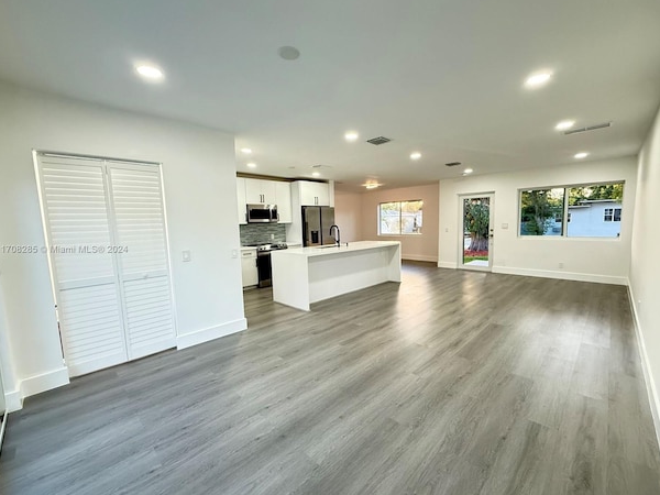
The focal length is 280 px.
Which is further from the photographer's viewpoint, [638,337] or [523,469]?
[638,337]

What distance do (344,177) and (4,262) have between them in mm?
6175

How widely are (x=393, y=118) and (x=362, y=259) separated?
10.5 ft

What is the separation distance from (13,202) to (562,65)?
14.9ft

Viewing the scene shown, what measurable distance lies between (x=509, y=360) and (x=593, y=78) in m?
2.64

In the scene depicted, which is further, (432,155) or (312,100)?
(432,155)

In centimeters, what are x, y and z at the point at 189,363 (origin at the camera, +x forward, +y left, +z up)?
(297, 145, -121)

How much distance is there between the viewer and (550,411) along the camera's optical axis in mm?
2013

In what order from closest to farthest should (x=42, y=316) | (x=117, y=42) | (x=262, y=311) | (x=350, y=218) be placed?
(x=117, y=42)
(x=42, y=316)
(x=262, y=311)
(x=350, y=218)

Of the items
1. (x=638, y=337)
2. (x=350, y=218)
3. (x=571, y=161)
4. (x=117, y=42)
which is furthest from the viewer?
(x=350, y=218)

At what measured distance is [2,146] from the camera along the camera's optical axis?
2.36 meters

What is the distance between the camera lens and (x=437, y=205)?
9.18 metres

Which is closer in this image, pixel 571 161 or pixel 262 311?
pixel 262 311

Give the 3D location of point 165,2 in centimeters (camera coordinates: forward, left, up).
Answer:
(152, 86, 129)

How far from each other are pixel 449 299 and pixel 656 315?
9.02ft

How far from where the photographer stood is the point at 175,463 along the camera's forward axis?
1732 millimetres

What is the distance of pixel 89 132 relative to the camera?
272 centimetres

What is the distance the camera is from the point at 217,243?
3581mm

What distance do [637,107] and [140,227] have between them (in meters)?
5.46

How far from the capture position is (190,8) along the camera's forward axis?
1559 millimetres

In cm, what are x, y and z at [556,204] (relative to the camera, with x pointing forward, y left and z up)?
(633, -523, 100)

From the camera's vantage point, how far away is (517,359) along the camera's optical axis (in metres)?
2.77

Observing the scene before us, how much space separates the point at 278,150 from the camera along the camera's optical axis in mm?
4535
